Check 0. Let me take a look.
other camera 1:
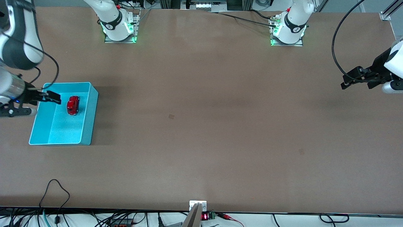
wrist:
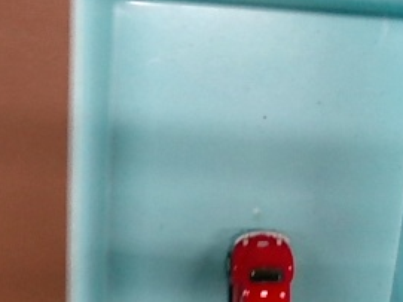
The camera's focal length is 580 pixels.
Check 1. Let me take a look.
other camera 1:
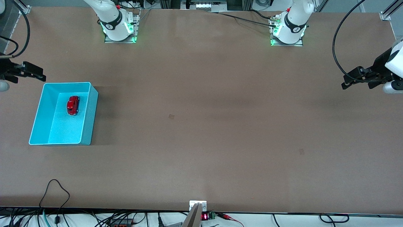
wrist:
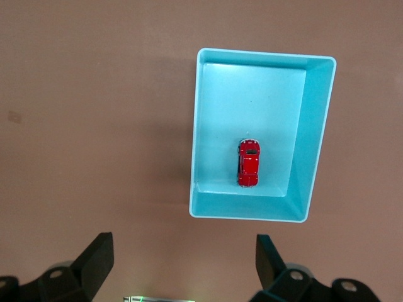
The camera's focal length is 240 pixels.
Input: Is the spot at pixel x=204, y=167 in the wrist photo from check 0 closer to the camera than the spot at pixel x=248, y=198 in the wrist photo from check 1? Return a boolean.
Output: True
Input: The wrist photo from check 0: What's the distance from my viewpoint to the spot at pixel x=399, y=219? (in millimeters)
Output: 427
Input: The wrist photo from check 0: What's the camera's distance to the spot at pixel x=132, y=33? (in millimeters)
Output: 398
